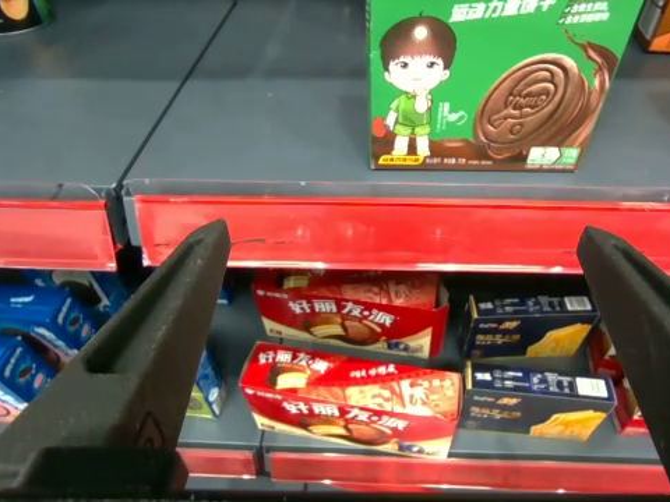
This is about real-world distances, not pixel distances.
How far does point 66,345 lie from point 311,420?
1.055 feet

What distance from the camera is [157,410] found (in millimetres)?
81

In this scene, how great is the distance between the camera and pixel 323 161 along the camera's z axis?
0.263 m

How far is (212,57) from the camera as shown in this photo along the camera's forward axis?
365 mm

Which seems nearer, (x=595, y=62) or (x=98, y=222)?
(x=595, y=62)

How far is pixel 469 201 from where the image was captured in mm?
236

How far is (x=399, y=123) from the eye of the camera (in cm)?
22.3

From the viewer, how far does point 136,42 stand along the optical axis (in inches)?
15.47

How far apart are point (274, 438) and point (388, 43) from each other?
0.481m

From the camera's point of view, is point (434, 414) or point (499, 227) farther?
point (434, 414)

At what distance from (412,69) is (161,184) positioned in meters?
0.154

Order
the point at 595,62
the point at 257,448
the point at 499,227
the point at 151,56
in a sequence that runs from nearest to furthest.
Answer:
the point at 595,62
the point at 499,227
the point at 151,56
the point at 257,448

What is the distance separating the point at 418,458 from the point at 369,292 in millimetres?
199

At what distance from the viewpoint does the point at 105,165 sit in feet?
0.918

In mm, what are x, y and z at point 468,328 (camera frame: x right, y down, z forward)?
(169, 98, 563)

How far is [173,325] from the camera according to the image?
0.293ft

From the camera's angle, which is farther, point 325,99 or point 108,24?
point 108,24

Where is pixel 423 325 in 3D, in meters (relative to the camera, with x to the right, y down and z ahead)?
(0.109, 0.092, 0.552)

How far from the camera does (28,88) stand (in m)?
0.350

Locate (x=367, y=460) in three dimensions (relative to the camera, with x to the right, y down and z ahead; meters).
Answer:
(0.038, 0.242, 0.521)

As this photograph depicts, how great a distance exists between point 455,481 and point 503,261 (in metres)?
0.388

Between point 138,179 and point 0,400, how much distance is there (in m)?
0.460

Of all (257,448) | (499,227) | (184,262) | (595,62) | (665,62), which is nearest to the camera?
(184,262)
